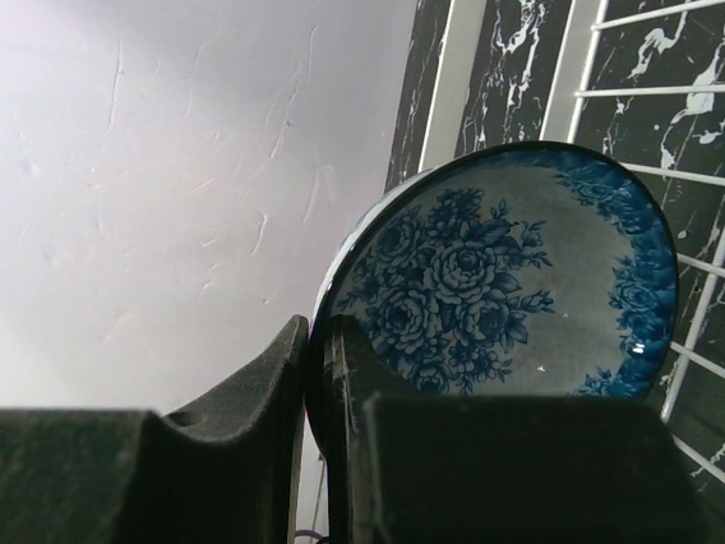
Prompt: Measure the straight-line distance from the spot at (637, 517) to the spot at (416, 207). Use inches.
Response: 4.9in.

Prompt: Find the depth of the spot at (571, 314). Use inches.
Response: 7.1in.

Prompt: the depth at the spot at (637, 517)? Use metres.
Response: 0.030m.

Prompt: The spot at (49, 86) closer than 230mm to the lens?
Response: No.

